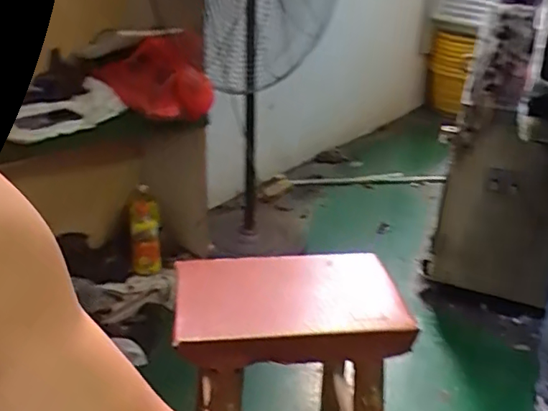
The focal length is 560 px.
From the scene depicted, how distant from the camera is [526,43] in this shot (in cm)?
166.7

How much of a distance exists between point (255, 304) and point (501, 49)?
3.460ft

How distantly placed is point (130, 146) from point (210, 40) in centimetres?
50.2

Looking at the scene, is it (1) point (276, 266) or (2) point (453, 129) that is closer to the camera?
(1) point (276, 266)

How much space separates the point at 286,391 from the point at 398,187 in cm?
145.7

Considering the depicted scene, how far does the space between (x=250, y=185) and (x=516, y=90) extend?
0.968 meters

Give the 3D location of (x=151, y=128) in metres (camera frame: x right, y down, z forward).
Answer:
(-0.406, -0.254, 1.847)

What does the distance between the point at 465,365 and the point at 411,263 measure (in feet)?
1.362

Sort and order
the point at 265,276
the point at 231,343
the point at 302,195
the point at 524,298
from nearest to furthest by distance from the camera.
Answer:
the point at 231,343 → the point at 265,276 → the point at 524,298 → the point at 302,195

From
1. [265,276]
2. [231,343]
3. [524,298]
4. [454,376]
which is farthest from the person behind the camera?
[524,298]

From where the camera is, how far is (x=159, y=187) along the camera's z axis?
1861 millimetres

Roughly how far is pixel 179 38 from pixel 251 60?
0.312 meters

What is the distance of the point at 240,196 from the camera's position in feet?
7.878

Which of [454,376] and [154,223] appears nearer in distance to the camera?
[454,376]

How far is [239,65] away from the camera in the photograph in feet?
5.470

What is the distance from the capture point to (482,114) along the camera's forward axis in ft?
5.007

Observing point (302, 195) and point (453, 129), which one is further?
point (302, 195)

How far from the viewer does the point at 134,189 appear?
190.2 centimetres

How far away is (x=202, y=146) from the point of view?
171.6 centimetres

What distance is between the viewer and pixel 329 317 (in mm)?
863

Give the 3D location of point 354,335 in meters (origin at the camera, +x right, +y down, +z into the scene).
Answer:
(0.123, 0.199, 0.850)

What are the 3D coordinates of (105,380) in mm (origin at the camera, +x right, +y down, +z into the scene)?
(-97, 101, 322)

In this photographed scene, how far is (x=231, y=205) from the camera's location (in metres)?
2.424
